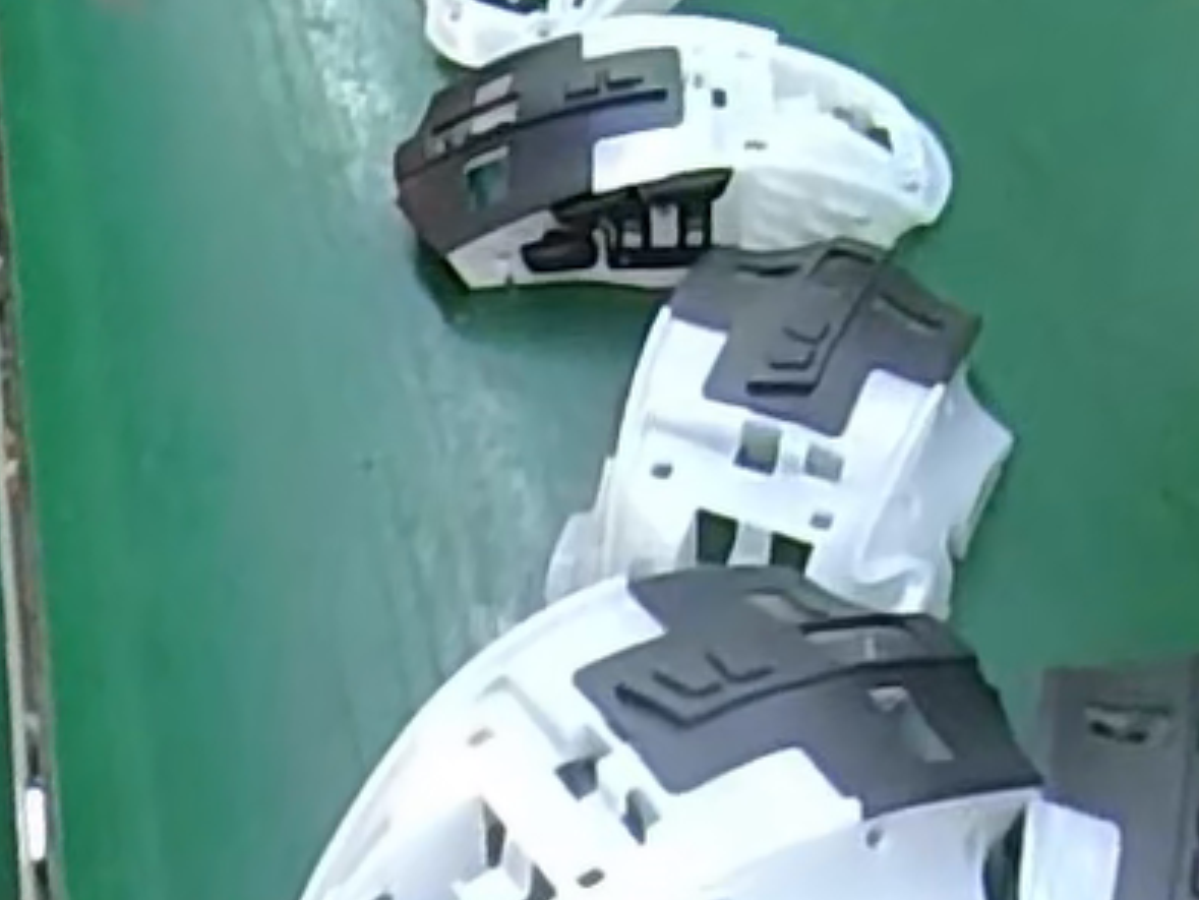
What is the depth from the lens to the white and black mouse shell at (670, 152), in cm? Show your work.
Opposite edges: (399, 208), (914, 113)
Actual size across the line of sight ≈ 11.2 cm
Size in the image = √((914 - 399)² + (208 - 113)²) = 524 px
Focal length ≈ 1820 px
Depth = focal length · actual size / size in the image = 1820 · 11.2 / 524 = 38.9 cm
